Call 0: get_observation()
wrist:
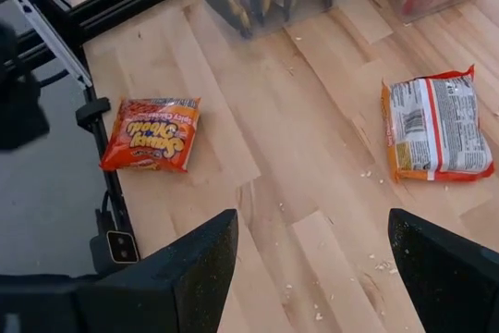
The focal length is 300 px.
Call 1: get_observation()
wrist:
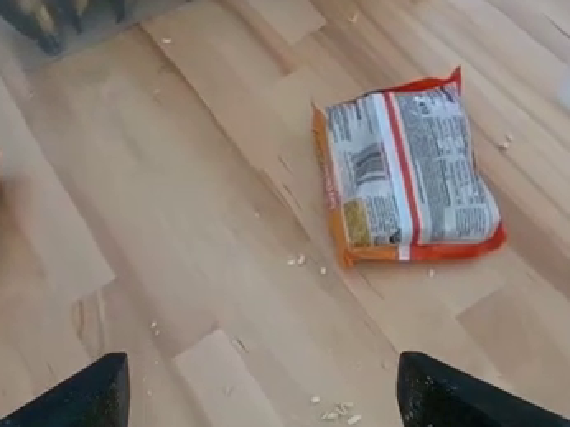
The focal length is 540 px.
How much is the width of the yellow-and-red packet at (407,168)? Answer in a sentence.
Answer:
I'd put it at 102 millimetres.
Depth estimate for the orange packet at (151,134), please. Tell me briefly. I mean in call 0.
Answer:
Looks like 409 millimetres.
